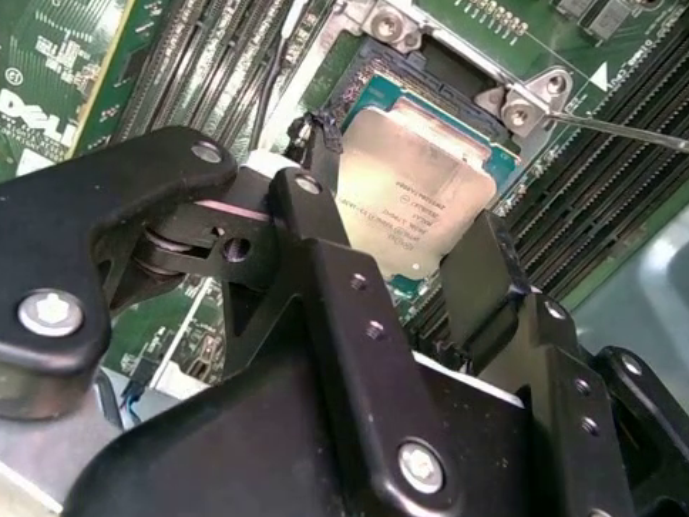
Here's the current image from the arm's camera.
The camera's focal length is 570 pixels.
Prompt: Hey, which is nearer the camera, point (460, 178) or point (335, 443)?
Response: Point (335, 443).

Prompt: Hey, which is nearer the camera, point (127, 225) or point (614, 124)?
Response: Point (127, 225).

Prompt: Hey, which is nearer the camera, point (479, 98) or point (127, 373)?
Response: Point (479, 98).

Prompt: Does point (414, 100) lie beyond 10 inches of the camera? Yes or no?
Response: No.

